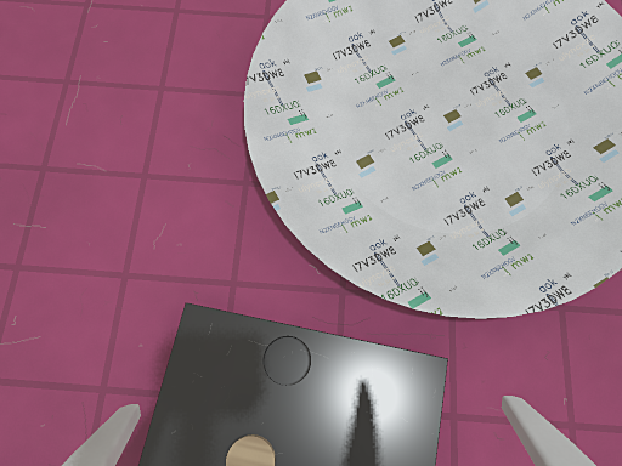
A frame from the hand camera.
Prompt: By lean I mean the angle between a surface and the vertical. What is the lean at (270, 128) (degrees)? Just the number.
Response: 67

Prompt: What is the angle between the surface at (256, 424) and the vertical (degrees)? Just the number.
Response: 90

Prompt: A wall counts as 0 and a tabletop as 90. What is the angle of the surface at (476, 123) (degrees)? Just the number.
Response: 90

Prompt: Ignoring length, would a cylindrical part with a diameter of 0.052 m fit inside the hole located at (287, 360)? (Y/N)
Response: N

